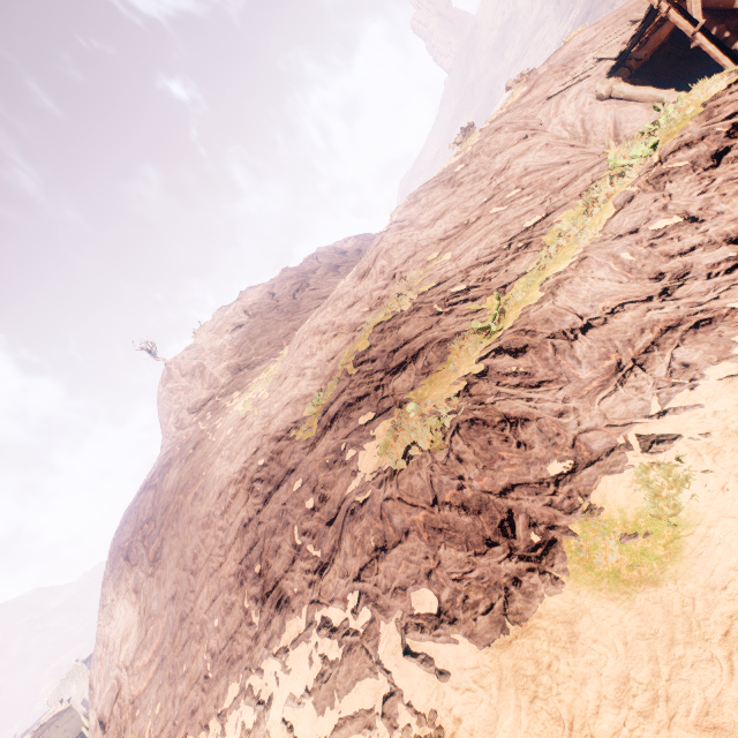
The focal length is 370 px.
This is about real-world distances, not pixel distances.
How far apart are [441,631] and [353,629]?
1.83 metres

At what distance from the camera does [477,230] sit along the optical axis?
1139 cm

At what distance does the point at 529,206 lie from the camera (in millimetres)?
10289

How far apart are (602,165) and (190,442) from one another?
25.4 m

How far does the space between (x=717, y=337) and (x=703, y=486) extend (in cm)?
201

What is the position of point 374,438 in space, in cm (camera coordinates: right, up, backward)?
(12, -160, -848)

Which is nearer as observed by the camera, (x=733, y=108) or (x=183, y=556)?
(x=733, y=108)

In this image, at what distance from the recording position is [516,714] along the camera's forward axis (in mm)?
3615

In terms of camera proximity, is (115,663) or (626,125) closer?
(626,125)

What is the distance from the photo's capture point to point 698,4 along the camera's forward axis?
380 inches

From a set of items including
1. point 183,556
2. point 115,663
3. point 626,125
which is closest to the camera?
point 626,125

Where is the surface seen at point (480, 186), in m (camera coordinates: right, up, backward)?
(3.99, 6.56, -13.24)

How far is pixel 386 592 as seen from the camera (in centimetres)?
576

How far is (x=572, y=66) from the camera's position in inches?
573

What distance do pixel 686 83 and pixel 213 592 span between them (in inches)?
1014

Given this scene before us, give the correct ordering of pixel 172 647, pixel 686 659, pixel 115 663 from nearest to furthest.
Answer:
pixel 686 659 → pixel 172 647 → pixel 115 663

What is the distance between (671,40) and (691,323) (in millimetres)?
15797

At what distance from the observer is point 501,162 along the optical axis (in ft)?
42.6

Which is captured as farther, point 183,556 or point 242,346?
point 242,346

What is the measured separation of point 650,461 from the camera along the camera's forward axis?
4.16 metres

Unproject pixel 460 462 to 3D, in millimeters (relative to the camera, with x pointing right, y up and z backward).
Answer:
(1429, -1464, -5750)

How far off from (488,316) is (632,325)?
3.24 metres

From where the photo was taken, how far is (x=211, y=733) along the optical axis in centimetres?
855
